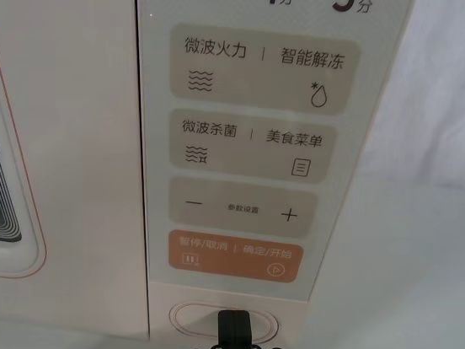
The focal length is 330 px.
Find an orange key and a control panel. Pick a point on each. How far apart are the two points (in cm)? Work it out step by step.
Orange key: at (234, 255), depth ≈ 14.7 cm
Control panel: at (264, 136), depth ≈ 11.6 cm
Difference in the image plane ≈ 4.7 cm
Depth difference = 14.7 - 11.6 = 3.1 cm
Distance = √(difference in the image plane² + depth difference²) = √(4.7² + 3.1²) = 5.6 cm
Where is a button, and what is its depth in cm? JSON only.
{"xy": [193, 317], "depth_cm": 17.4}
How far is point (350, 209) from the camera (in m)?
0.355
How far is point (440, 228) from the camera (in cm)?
34.1
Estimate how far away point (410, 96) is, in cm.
44.5
